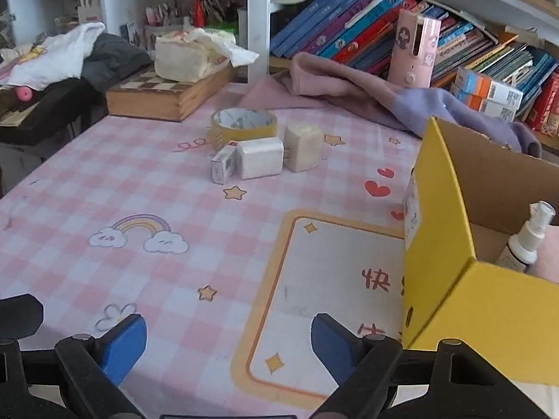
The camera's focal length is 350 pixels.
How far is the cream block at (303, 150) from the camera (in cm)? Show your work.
Physical size: about 6.2 cm
Opposite edges: (303, 122), (303, 171)
Size in the image = 171 - 122 = 49 px
Distance = focal length * physical size / size in the image = 350 * 6.2 / 49 = 44.3 cm
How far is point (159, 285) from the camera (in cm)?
30.4
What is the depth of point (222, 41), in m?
0.520
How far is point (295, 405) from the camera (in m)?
0.225
